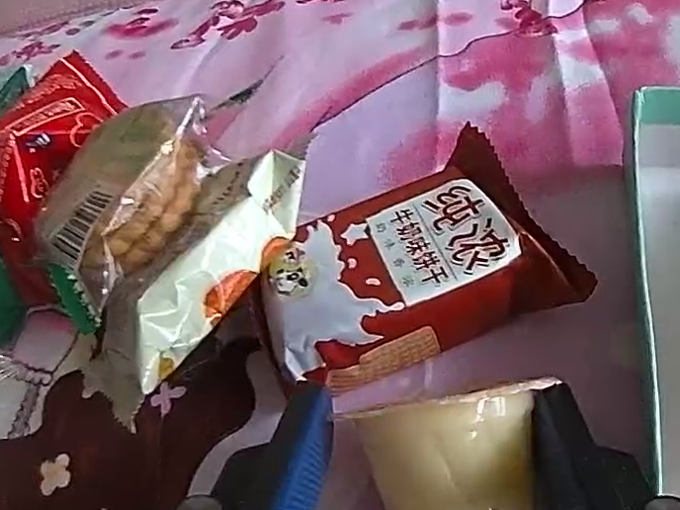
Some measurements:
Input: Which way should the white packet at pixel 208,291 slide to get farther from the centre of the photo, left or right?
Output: left
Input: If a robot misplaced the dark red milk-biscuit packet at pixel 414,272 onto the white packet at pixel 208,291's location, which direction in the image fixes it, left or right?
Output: right
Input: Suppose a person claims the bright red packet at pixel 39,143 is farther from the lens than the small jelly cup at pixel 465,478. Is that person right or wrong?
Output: right
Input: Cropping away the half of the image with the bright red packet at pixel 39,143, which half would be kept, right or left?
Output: right
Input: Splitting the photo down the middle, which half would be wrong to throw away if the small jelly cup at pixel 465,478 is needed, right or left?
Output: right
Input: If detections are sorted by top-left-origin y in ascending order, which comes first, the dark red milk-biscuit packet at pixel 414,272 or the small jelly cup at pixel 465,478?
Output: the dark red milk-biscuit packet
